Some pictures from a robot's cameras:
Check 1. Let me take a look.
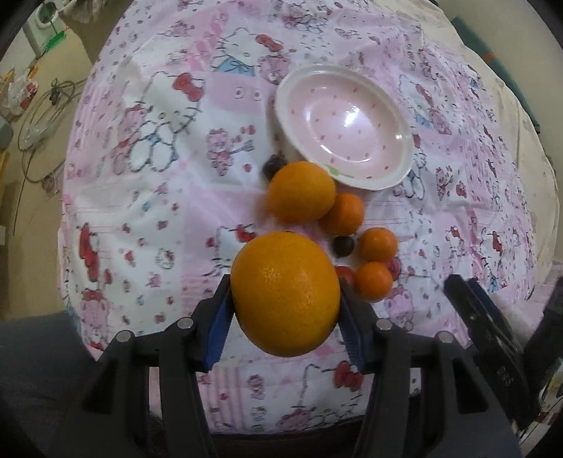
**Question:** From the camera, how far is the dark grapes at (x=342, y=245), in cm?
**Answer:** It's 22.6 cm away.

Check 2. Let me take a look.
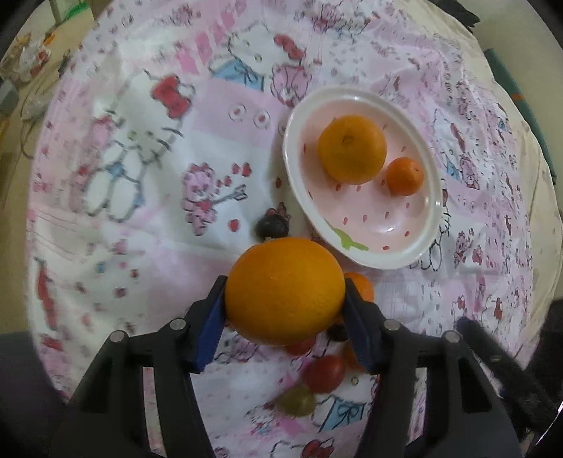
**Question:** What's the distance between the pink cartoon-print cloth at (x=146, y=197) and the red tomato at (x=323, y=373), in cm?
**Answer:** They're about 19.8 cm apart.

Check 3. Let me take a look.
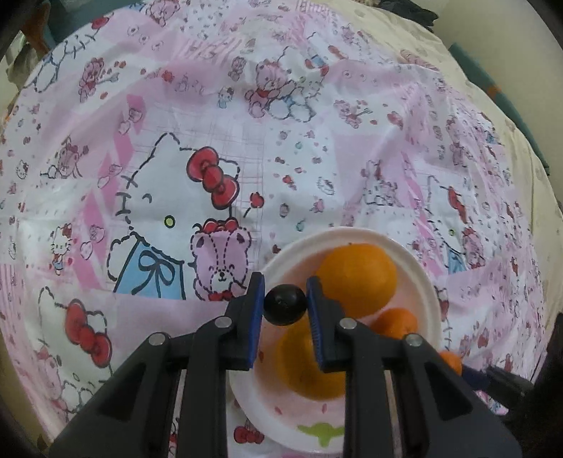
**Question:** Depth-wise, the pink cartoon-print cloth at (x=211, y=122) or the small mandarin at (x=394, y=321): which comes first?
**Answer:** That's the small mandarin.

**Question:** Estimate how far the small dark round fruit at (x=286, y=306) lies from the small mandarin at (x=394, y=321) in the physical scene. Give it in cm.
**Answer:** Straight line: 10.8 cm.

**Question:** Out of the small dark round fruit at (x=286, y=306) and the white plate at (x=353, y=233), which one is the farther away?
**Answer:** The white plate is further away.

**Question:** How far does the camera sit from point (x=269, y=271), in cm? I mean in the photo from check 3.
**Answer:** About 14.9 cm from the camera.

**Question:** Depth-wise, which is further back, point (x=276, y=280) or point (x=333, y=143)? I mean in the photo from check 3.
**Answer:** Point (x=333, y=143) is further away.

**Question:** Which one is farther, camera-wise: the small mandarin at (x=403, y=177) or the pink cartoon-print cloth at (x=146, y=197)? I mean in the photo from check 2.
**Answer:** Looks like the small mandarin.

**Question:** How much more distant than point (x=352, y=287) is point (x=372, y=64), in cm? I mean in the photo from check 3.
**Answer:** Estimated 11.8 cm.

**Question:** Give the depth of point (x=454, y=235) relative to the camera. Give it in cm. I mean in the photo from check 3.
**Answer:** About 23.2 cm from the camera.

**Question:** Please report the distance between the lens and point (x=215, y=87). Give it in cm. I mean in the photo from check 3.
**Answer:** Point (x=215, y=87) sits about 17.9 cm away.

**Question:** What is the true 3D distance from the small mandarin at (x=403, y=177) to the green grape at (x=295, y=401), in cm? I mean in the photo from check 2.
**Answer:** ~23.3 cm

